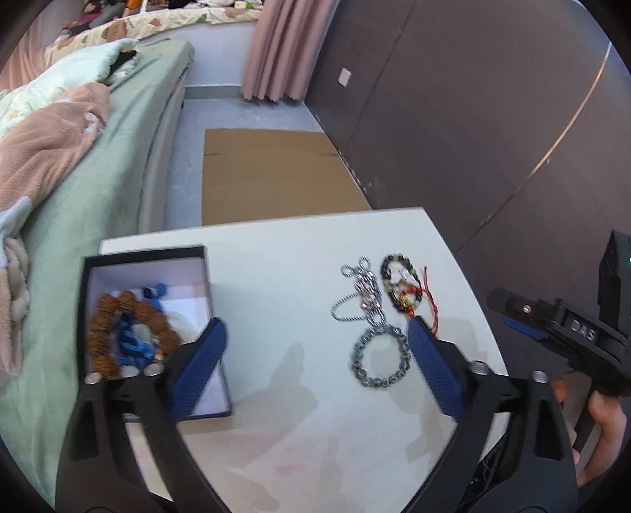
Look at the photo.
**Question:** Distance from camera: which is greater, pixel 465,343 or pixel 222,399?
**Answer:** pixel 465,343

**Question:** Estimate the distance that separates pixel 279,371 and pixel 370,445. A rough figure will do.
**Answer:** 11 centimeters

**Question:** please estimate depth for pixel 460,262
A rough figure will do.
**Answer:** 67 centimeters

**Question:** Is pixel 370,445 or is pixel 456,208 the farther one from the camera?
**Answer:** pixel 456,208

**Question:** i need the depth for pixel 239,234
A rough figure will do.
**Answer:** 25 centimeters

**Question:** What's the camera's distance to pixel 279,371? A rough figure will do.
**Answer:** 19 centimeters

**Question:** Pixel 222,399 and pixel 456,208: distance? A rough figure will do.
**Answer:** 76 centimeters

